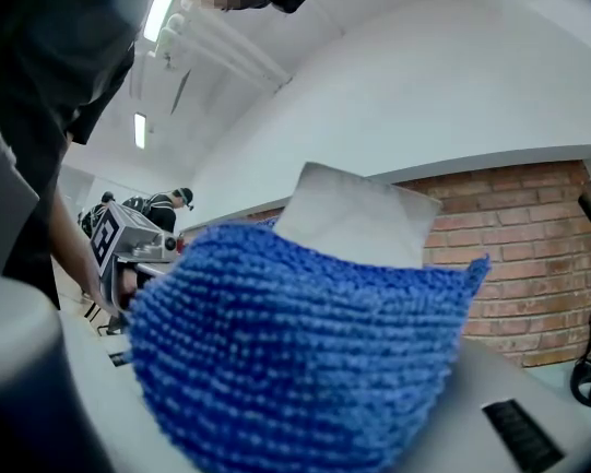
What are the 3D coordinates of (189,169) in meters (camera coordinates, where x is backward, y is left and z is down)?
(-2.395, 1.776, -1.064)

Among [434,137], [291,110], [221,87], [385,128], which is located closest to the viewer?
[434,137]

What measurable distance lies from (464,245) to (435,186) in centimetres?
23.5

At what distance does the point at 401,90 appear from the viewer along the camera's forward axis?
44.4cm

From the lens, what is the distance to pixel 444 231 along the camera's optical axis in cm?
43.7

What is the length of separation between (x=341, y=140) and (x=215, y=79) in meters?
1.381

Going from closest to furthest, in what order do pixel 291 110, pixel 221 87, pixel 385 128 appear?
pixel 385 128 → pixel 291 110 → pixel 221 87

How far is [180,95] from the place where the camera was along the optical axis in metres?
1.146

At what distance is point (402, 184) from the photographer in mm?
557

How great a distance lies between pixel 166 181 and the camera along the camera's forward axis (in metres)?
2.452

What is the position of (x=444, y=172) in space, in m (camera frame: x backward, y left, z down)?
(-0.404, -0.495, -0.208)

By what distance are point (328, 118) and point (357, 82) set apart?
0.806 ft

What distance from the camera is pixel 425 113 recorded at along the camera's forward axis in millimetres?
387

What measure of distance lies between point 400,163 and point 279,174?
0.668 metres

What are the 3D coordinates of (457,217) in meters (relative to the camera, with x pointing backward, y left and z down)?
(-0.407, -0.538, -0.051)

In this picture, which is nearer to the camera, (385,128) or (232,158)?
(385,128)

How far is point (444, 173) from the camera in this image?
409 mm

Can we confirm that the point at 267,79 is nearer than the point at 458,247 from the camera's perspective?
No

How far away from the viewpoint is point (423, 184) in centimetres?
49.8

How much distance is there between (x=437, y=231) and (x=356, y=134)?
49.3 centimetres

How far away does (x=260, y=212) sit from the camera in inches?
49.74

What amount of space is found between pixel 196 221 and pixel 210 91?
167.8 centimetres

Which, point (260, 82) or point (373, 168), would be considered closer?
point (373, 168)
